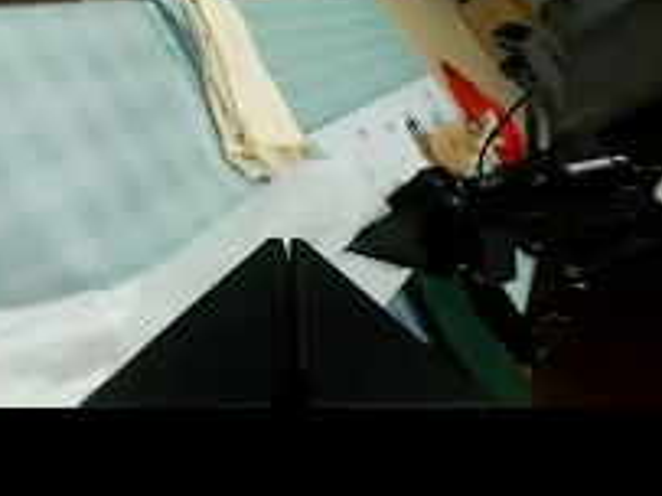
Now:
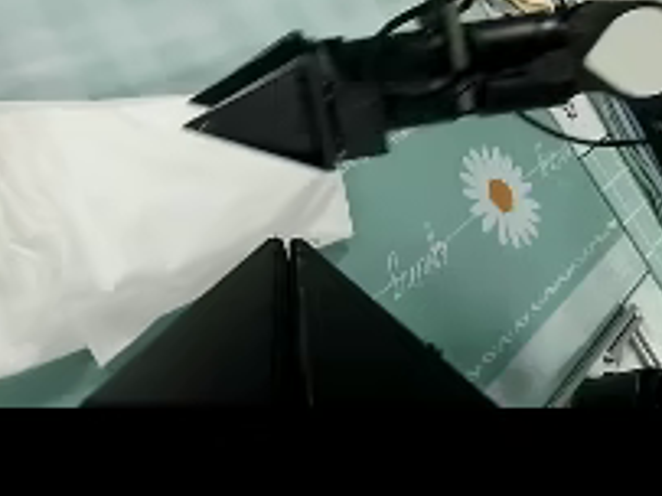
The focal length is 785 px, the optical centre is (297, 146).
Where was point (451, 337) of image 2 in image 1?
out of view
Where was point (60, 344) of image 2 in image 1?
out of view
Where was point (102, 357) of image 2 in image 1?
out of view
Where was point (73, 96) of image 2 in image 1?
out of view
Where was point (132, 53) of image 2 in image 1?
out of view
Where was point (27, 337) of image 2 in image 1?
out of view
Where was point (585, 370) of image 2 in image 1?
out of view
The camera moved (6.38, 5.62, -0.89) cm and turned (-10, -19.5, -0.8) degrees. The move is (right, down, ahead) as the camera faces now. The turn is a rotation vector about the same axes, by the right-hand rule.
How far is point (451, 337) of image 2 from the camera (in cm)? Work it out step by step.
Same point in image 1: out of view, so can't triangulate
Depth ≈ 72.9 cm
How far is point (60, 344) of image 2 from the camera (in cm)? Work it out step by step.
Same point in image 1: out of view, so can't triangulate
Depth ≈ 52.3 cm
